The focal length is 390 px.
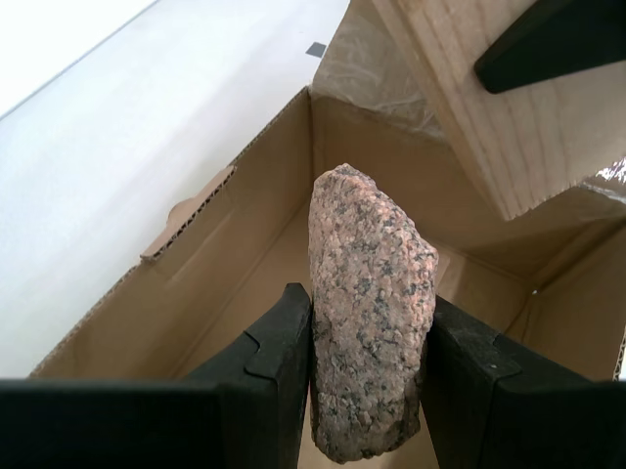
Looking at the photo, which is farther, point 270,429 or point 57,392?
point 270,429

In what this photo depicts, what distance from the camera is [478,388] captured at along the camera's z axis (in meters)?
0.063

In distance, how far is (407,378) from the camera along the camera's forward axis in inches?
2.89

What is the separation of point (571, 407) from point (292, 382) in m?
0.045

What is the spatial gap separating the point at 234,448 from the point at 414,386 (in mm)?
43

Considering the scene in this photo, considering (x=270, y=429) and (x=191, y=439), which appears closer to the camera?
(x=191, y=439)

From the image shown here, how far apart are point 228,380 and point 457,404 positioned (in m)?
0.042

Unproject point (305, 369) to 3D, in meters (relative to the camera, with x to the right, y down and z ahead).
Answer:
(-0.004, 0.029, 0.085)

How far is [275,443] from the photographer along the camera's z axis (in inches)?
2.37

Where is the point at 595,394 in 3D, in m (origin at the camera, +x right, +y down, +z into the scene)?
(0.028, 0.016, 0.039)

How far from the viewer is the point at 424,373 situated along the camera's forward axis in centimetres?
7.8

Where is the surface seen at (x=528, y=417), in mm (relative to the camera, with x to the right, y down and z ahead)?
(27, 24, 50)

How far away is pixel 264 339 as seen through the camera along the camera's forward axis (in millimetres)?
71

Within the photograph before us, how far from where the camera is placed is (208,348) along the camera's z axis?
24.3 centimetres

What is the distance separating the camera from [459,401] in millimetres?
70

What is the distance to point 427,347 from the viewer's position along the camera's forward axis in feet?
0.266

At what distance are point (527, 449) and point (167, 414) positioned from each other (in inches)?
1.81

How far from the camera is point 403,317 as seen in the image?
0.074 m

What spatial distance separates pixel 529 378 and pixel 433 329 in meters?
0.024

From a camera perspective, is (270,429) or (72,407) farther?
(270,429)
